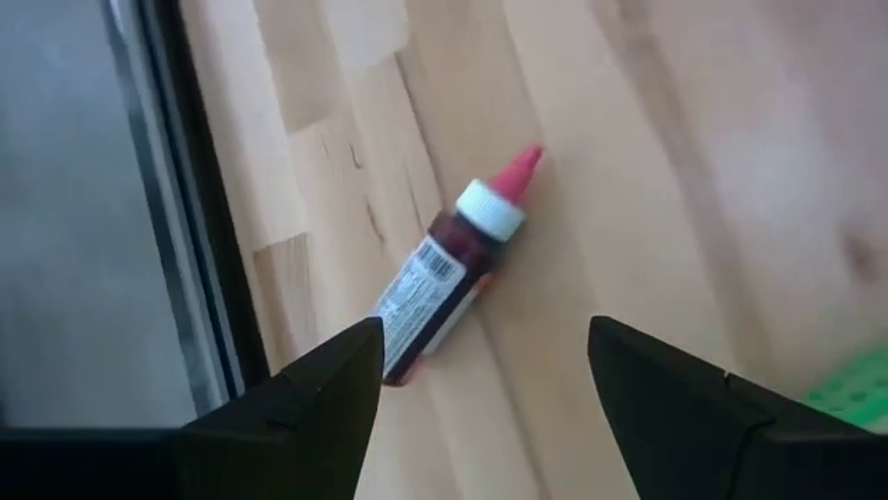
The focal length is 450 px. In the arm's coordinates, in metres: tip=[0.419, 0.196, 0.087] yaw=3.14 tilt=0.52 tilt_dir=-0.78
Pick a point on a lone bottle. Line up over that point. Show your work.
Lone bottle: at (447, 275)
Spot straight below the gripper: (555, 299)
Offset right in the picture ~ -0.038 m
Offset up in the picture ~ 0.012 m
Picture right, in the arm's axes = (cos(yaw), sin(yaw)) = (cos(3.14), sin(3.14)) = (-1.000, 0.002)
Picture up, in the arm's axes = (-sin(yaw), cos(yaw)) = (-0.002, -1.000)
Move = offset right * picture right + offset up * picture up = -0.038 * (-1.000, 0.002) + 0.012 * (-0.002, -1.000) = (0.038, -0.012) m
New position = tip + move = (0.419, 0.196) + (0.038, -0.012) = (0.457, 0.184) m
Distance to move = sqrt(0.038**2 + (-0.012)**2) = 0.040 m
Lined up before the move (within 0.02 m)? 0.040 >= 0.02, so no
